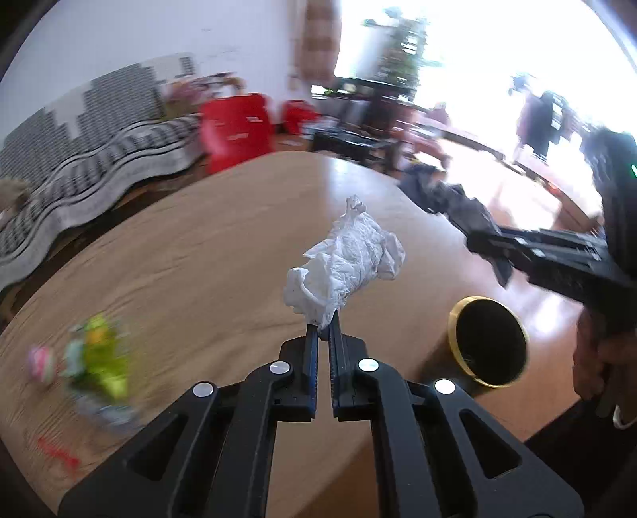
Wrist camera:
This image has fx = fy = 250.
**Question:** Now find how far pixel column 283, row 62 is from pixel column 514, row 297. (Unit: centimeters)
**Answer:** 247.1

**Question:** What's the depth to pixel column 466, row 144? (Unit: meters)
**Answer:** 2.509

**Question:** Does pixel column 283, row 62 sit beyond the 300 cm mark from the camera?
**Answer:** No

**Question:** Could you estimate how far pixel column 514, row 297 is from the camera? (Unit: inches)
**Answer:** 11.4

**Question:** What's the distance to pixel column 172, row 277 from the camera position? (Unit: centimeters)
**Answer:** 28.9

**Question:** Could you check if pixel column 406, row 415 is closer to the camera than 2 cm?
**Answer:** No

